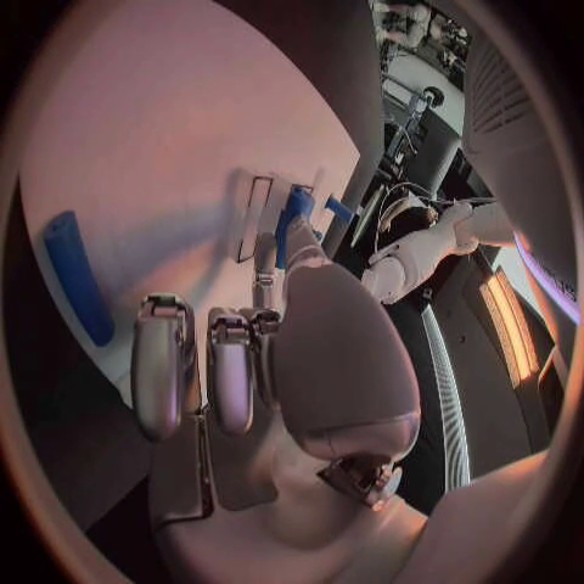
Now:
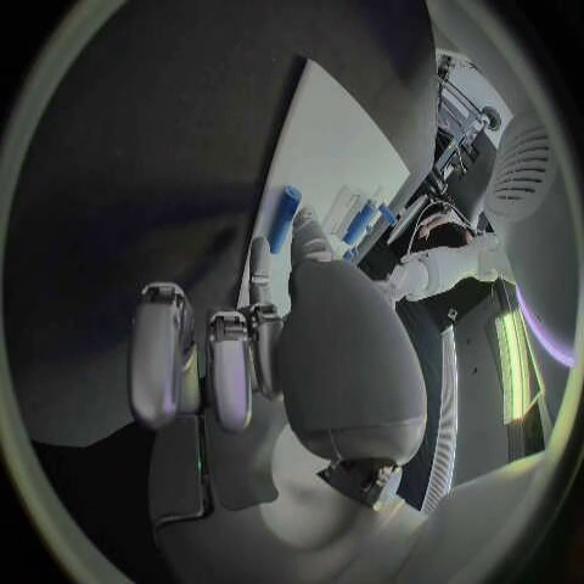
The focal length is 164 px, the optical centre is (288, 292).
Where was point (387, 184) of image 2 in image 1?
[330, 168]
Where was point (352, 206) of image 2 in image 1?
[263, 205]
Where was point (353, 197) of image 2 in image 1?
[256, 187]
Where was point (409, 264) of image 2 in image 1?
[378, 264]
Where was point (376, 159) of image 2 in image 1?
[295, 119]
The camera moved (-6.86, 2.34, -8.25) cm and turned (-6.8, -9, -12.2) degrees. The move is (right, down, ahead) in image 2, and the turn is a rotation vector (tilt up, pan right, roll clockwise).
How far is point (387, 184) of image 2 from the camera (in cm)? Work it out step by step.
In image 1: (330, 168)
Lens distortion: too large to triangulate
Estimated depth ≈ 24.3 cm
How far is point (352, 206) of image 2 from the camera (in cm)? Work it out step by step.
In image 1: (263, 205)
Lens distortion: too large to triangulate
Estimated depth ≈ 18.5 cm
